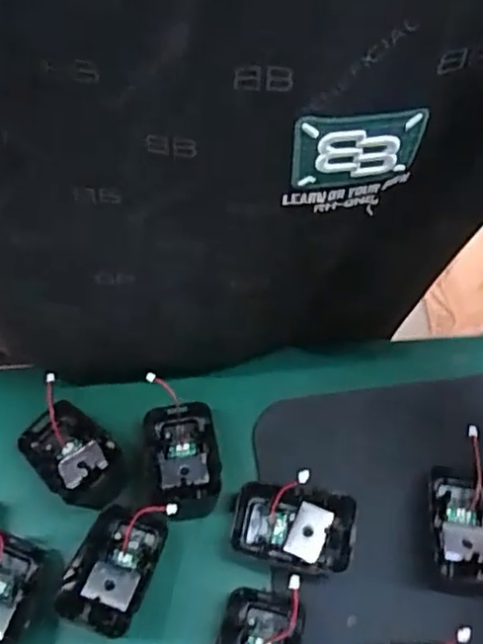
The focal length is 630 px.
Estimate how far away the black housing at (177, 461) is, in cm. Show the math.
Opposite edges: (180, 402), (191, 519)
Actual size ~ 7.3 cm
Size in the image = sqrt((191 - 180)**2 + (519 - 402)**2) = 118 px
Depth = focal length * actual size / size in the image = 630 * 7.3 / 118 = 39.0 cm
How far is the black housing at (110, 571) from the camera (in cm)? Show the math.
Opposite edges: (156, 511), (103, 635)
Actual size ~ 7.8 cm
Size in the image = sqrt((156 - 103)**2 + (635 - 511)**2) = 135 px
Depth = focal length * actual size / size in the image = 630 * 7.8 / 135 = 36.4 cm
